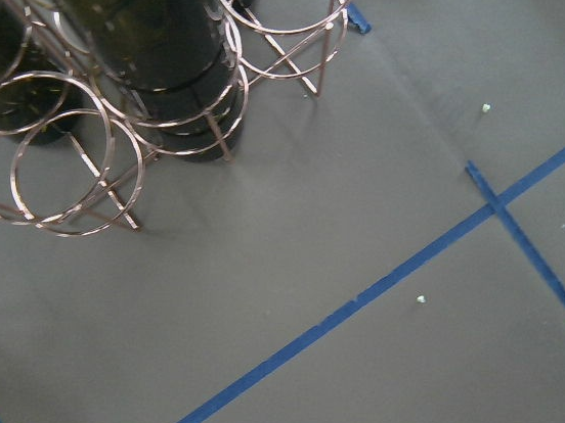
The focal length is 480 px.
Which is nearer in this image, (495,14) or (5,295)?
(5,295)

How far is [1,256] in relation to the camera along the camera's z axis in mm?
363

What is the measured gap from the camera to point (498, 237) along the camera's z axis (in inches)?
14.47

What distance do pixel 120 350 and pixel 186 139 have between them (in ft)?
0.540

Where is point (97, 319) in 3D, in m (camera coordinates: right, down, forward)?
(-0.138, 0.081, 0.356)

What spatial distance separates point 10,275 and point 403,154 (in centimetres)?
31.7

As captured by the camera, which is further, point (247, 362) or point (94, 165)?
point (94, 165)

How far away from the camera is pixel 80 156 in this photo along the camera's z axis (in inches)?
14.80

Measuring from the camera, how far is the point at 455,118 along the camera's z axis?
38.3 centimetres

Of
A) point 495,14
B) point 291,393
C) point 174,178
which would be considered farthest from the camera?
point 495,14

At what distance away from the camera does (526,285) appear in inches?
14.24

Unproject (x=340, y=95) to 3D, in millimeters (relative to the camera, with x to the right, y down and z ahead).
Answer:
(47, -94, 386)

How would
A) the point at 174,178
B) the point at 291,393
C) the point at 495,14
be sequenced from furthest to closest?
the point at 495,14 > the point at 174,178 > the point at 291,393

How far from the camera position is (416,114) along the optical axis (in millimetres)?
383

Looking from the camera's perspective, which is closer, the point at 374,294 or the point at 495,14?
the point at 374,294

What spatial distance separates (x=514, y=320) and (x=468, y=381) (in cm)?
5.8

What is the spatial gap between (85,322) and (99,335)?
0.015m

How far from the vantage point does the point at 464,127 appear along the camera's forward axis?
38.2cm

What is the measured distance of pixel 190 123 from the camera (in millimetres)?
301

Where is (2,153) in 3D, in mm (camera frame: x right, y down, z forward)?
(-221, -46, 376)

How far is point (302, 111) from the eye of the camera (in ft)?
1.258

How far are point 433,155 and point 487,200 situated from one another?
5.5cm

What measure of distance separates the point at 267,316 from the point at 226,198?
96mm
